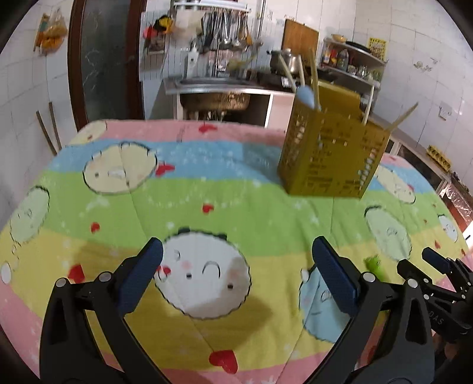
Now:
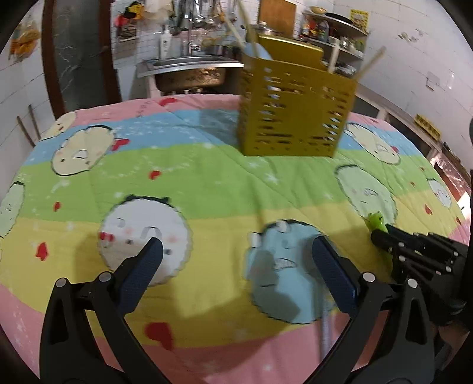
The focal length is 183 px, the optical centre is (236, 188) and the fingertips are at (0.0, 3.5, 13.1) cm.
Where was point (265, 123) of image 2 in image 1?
[311, 169]
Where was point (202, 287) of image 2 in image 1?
[261, 317]
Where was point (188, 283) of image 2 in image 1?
[249, 314]
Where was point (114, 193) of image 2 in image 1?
[165, 223]
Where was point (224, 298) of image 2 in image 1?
[281, 326]
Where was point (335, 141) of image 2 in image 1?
[364, 185]
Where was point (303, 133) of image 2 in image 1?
[340, 178]
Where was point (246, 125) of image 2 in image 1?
[293, 168]
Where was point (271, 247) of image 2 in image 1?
[318, 281]
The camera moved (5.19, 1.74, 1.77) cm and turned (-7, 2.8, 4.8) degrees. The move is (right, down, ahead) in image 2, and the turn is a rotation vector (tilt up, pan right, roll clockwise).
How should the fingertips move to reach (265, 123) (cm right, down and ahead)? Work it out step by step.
In image 1: (311, 169)
Lens distortion: too large to triangulate
Depth ~ 21.4 cm
Right of the camera ~ 3.6 cm
Down from the camera ~ -7.9 cm
From the fingertips = (right, down, depth) - fingertips = (3.6, -7.9, 21.4) - (0.0, 3.5, 13.1) = (3.6, -11.4, 8.3) cm
Would the fingertips close on that exact spot? no
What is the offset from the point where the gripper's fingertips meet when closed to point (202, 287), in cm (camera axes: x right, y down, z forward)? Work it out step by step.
In image 1: (261, 317)
Lens distortion: too large to triangulate
Depth ~ 12.6 cm
Right of the camera ~ -2.7 cm
Down from the camera ~ 7.7 cm
From the fingertips = (right, down, depth) - fingertips = (-2.7, 7.7, 12.6) - (0.0, 3.5, 13.1) = (-2.7, 4.2, -0.5) cm
Would the fingertips close on that exact spot? no
